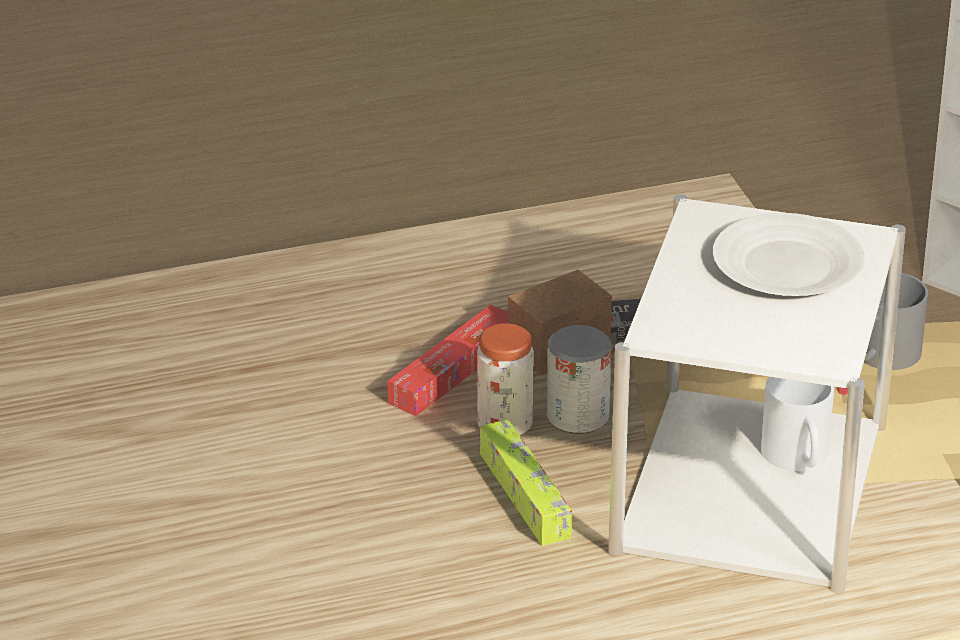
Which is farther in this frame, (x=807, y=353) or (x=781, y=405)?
(x=781, y=405)

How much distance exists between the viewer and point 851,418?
302.4 centimetres

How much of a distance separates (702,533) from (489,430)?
283 millimetres

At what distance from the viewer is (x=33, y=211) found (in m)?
5.309

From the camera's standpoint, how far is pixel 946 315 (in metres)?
5.031

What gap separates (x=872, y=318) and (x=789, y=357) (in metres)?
0.120

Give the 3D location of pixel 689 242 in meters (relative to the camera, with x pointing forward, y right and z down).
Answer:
(3.226, 0.234, -0.086)

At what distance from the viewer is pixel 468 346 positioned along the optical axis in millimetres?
3485

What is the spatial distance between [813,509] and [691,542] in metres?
0.153

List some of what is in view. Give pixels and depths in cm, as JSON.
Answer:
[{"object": "box", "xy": [559, 310], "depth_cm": 347.1}, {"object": "mug", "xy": [796, 423], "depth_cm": 328.3}]

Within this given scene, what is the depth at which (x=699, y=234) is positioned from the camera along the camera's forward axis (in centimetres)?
324.0

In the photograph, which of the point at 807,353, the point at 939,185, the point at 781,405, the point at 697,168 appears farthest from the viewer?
the point at 697,168

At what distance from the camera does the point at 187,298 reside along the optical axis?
3632 mm

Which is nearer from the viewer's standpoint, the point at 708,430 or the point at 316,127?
the point at 708,430

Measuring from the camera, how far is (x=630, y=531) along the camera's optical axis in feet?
10.599

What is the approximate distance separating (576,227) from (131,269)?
1.572 m

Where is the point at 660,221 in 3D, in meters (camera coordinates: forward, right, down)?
(3.780, 0.236, -0.129)

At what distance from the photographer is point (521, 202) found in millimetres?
5335
